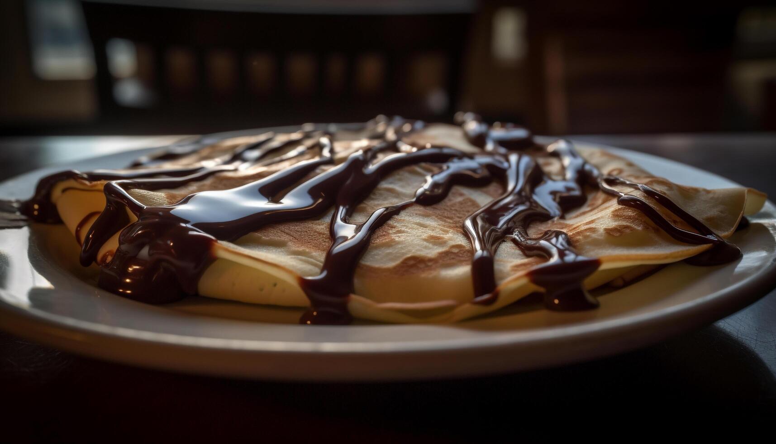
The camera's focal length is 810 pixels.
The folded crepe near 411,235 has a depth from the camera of 0.242 m.
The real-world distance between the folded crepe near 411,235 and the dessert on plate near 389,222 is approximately 0.012 m.
